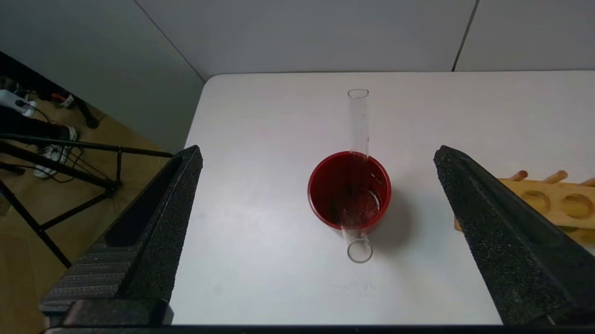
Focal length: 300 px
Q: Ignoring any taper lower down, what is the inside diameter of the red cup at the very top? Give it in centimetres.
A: 7.6
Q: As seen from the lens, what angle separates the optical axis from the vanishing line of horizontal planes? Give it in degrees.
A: 64
